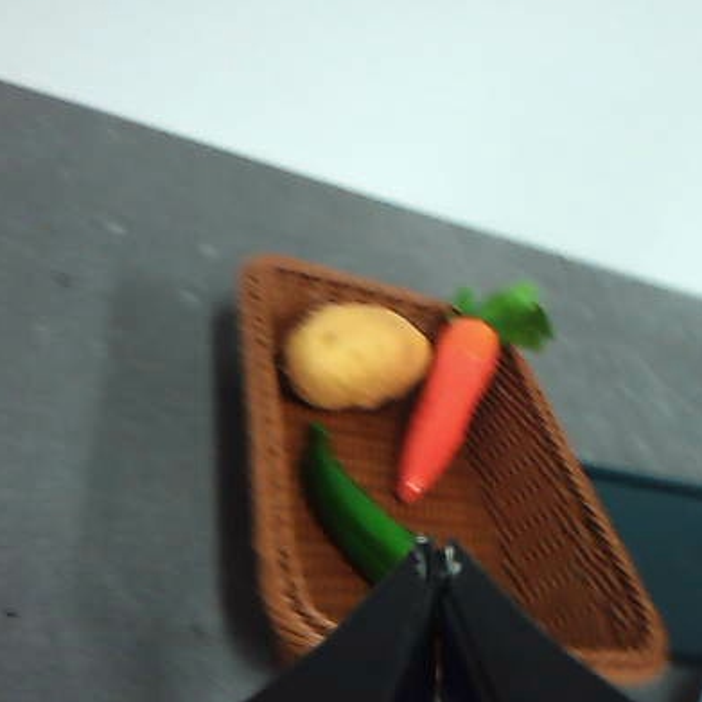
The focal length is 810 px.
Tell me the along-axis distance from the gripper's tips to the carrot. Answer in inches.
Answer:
About 13.2 in
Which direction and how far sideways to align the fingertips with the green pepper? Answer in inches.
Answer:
1.6 in to the left
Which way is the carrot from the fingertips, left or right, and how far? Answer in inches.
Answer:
0.2 in to the right
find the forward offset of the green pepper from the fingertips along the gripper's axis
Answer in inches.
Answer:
About 9.6 in
